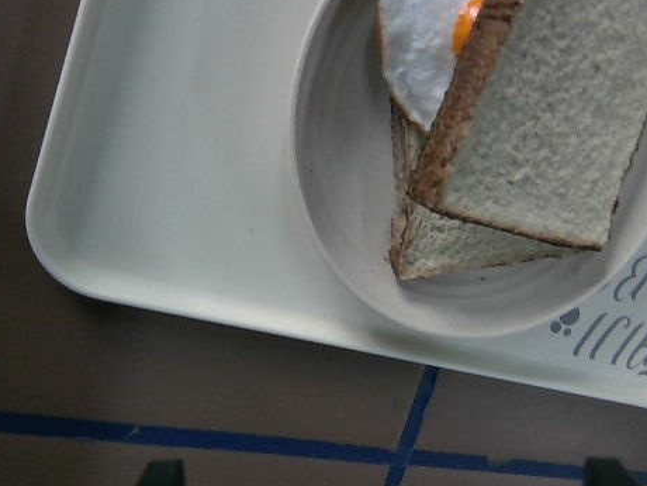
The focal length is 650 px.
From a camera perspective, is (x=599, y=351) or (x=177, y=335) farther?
(x=599, y=351)

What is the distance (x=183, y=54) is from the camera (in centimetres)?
25.4

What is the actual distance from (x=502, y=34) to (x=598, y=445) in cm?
26.9

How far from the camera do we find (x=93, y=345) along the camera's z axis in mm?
277

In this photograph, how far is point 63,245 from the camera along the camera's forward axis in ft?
0.844

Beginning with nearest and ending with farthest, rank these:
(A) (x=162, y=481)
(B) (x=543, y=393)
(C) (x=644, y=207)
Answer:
(A) (x=162, y=481) → (C) (x=644, y=207) → (B) (x=543, y=393)

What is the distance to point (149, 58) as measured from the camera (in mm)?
251

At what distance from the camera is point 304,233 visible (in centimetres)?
29.0

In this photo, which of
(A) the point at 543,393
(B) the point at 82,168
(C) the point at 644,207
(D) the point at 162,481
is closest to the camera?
(D) the point at 162,481

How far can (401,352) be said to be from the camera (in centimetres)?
31.3

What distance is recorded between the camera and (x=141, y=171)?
26.1cm

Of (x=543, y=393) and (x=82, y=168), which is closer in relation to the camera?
(x=82, y=168)

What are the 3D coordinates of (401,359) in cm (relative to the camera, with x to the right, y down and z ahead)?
(3.9, 5.9, 32.7)

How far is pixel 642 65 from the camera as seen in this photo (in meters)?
0.277

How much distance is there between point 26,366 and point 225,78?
5.68 inches

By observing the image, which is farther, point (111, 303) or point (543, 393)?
point (543, 393)

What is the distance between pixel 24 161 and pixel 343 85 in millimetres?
129

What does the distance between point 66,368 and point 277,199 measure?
0.374ft

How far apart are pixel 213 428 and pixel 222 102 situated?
0.491 ft

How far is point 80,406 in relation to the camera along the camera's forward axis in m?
0.282

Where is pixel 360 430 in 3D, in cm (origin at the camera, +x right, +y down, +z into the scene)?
(1.9, 9.5, 33.0)

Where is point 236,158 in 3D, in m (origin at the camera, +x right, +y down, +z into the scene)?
(-0.036, -0.035, 0.272)

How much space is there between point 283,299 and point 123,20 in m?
0.133
